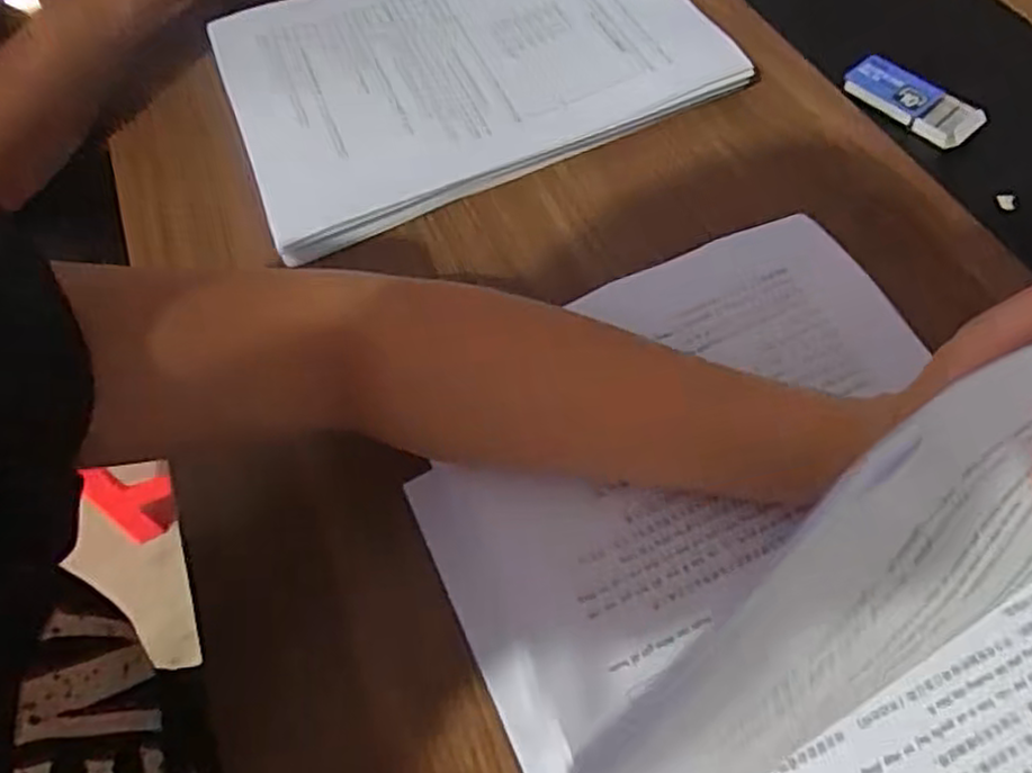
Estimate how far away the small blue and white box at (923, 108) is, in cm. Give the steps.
Edges: (848, 70), (972, 136)
Real size ≈ 8.3 cm
Size in pixels = √((972 − 848)² + (136 − 70)²) = 140 px
Focal length ≈ 790 px
Depth = focal length × real size / size in pixels = 790 × 8.3 / 140 = 46.8 cm
